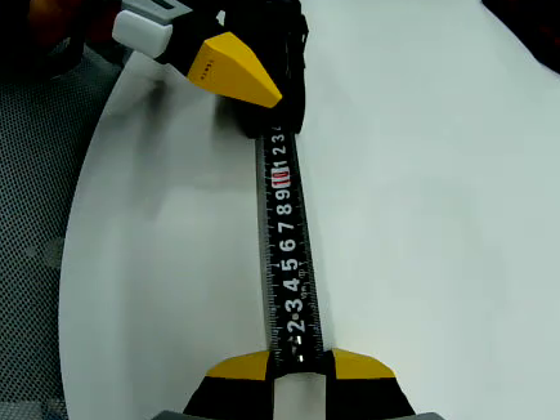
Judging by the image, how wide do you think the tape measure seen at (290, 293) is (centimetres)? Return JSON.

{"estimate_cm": 2.2}

